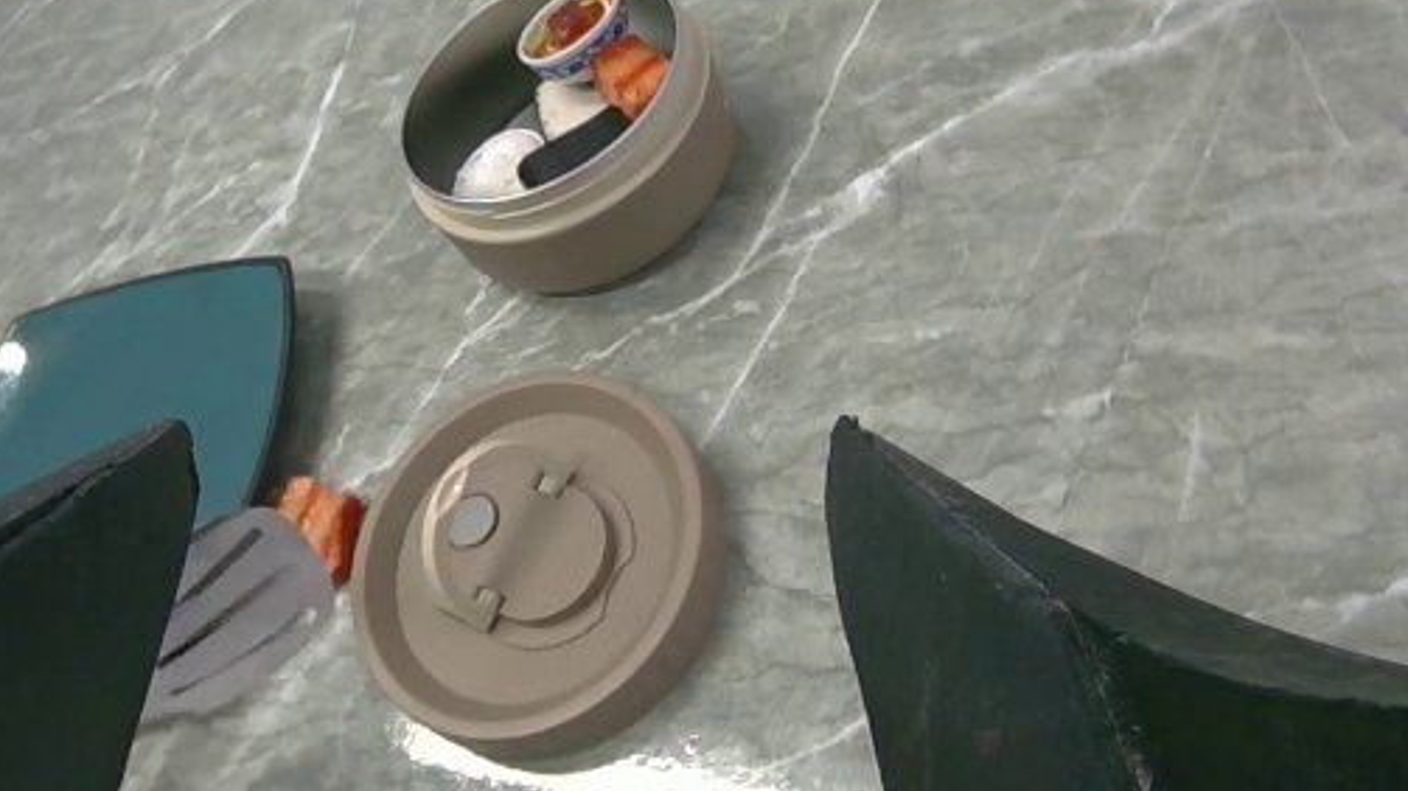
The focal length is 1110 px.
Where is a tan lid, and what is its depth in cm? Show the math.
Pixel: (542, 551)
Edge pixels: (455, 740), (629, 391)
Apparent size = sqrt((629 - 455)^2 + (740 - 391)^2) = 390 px
True size ≈ 11.0 cm
Depth = focal length * true size / apparent size = 1110 * 11.0 / 390 = 31.3 cm
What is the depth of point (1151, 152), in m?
0.322
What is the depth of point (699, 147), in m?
0.361
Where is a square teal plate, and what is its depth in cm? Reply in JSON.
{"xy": [189, 346], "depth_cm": 45.0}
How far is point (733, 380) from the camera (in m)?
0.343
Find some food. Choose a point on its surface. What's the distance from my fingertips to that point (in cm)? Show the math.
Where the fingertips would meet: at (502, 450), depth ≈ 14.9 cm
Food: at (629, 68), depth ≈ 36.9 cm
Forward = object depth - fingertip depth = 36.9 - 14.9 = 22.0 cm
Right of the fingertips ≈ 3.4 cm
Down from the fingertips ≈ -10.0 cm
Straight-line distance = sqrt(forward^2 + right^2 + down^2) = sqrt(22.0^2 + 3.4^2 + (-10.0)^2) = 24.4 cm
